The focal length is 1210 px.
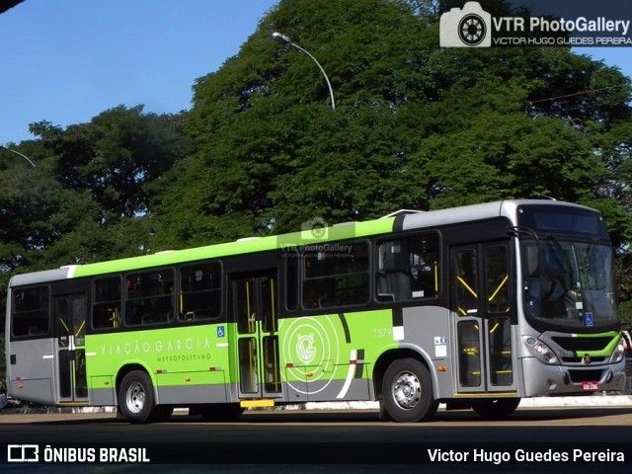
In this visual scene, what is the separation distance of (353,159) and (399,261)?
15.0 m

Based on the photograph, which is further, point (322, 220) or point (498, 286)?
point (322, 220)

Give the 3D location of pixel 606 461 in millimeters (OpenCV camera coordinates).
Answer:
(2400, 1854, 9977)

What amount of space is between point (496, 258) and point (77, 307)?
10.2 m

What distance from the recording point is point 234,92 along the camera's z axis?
48.8 m

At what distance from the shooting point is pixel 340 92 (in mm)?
40719

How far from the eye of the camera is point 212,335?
21578 mm

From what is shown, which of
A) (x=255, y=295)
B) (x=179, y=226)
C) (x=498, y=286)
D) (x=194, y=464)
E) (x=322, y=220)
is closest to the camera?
(x=194, y=464)

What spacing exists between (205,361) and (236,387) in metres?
0.83

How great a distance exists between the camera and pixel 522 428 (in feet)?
48.6

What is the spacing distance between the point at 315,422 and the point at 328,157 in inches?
587

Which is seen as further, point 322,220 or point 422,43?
point 422,43

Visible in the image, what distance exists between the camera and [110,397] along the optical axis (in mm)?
23531

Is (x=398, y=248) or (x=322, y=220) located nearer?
(x=398, y=248)

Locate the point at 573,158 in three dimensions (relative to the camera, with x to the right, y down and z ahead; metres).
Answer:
(7.46, -2.28, 35.06)

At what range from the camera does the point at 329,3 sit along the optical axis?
45656mm

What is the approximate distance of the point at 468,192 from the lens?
111 feet

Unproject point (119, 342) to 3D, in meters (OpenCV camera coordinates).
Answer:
(-3.78, 2.03, 23.31)

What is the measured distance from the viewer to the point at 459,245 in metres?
18.0

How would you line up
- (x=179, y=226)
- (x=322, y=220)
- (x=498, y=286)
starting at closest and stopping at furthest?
1. (x=498, y=286)
2. (x=322, y=220)
3. (x=179, y=226)

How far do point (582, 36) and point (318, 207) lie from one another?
9912mm

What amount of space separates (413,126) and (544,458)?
28.3 metres

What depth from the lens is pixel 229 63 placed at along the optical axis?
51.4 metres
